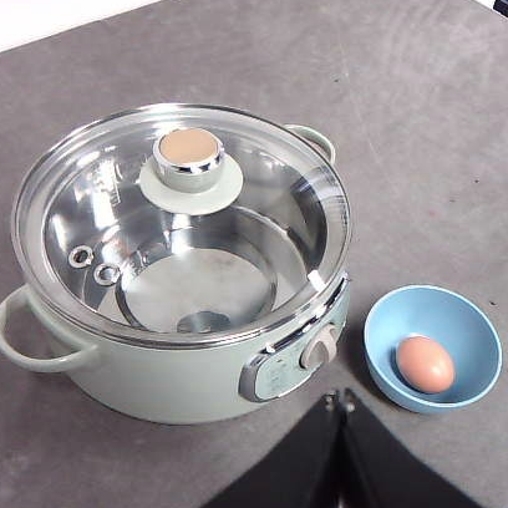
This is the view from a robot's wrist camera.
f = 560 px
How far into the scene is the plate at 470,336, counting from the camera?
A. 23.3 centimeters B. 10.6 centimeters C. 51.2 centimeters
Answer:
C
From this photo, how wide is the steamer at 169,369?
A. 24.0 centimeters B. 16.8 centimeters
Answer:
A
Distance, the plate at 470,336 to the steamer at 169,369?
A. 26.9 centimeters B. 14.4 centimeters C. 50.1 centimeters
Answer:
A
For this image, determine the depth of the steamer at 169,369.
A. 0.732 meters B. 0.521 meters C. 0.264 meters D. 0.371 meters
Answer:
D
